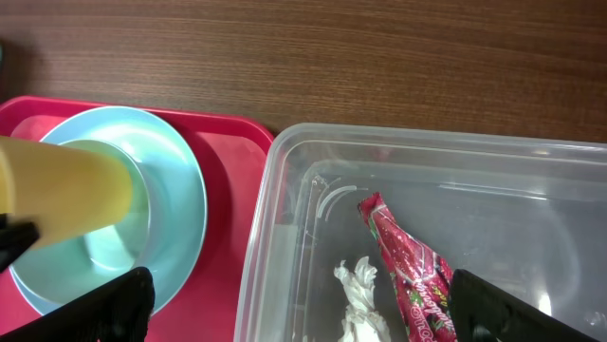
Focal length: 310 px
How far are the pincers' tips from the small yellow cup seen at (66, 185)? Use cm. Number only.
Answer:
16.6
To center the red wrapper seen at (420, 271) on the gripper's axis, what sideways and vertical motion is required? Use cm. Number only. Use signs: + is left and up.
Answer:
[-8.3, -8.1]
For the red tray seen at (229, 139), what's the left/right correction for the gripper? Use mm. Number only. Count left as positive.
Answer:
+63
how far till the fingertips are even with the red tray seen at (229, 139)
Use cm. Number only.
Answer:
18.1
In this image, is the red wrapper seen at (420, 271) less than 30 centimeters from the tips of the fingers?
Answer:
yep
